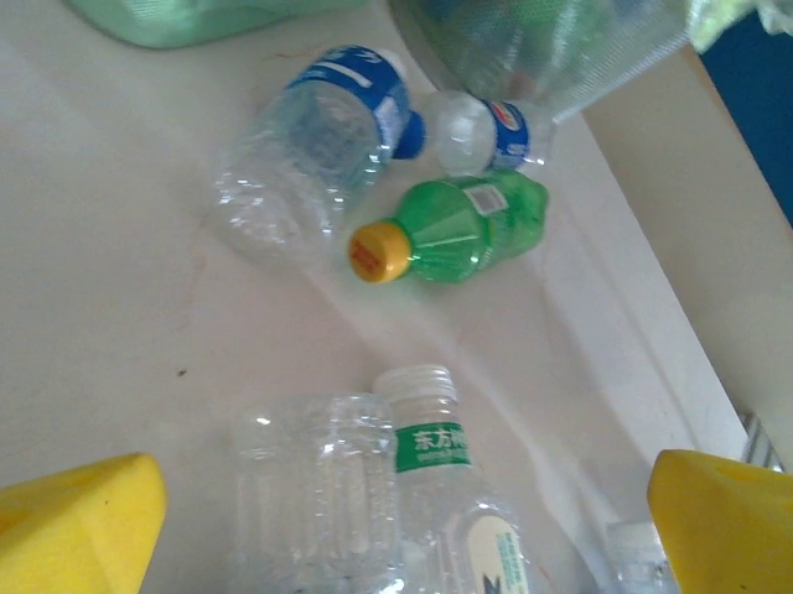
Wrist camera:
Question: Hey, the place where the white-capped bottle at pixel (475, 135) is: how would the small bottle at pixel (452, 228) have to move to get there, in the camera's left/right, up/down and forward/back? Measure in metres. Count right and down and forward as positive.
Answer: (+0.023, -0.073, +0.070)

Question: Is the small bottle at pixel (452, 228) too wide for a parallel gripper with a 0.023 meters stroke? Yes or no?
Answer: yes

